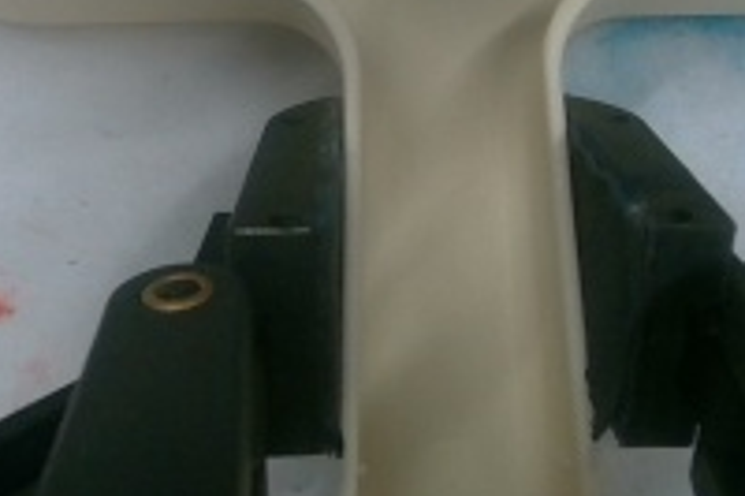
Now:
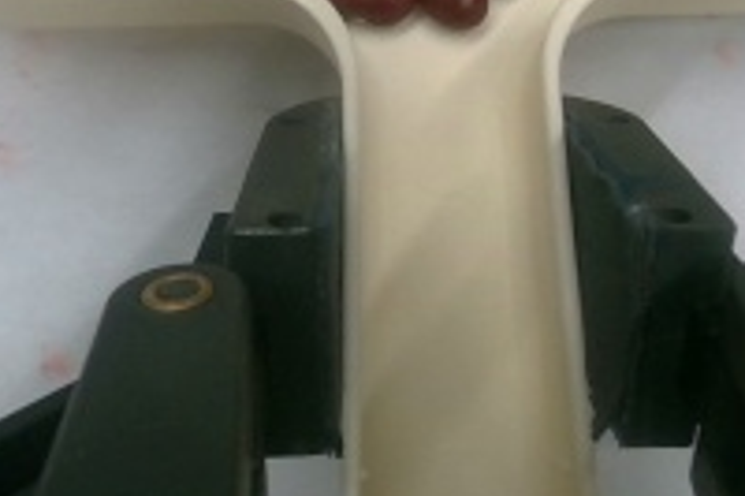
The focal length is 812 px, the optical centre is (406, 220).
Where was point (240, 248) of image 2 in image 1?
on the gripper
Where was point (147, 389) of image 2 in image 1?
on the gripper
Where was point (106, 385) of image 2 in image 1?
on the gripper
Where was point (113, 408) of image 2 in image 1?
on the gripper
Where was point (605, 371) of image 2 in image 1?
on the gripper
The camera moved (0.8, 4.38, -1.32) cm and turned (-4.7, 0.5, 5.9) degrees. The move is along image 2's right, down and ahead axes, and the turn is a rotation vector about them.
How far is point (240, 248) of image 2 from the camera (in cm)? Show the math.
Same point in image 1: it moves with the camera, so can't triangulate
Estimated depth ≈ 6.6 cm
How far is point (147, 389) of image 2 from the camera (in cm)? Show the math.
Same point in image 1: it moves with the camera, so can't triangulate
Estimated depth ≈ 5.3 cm
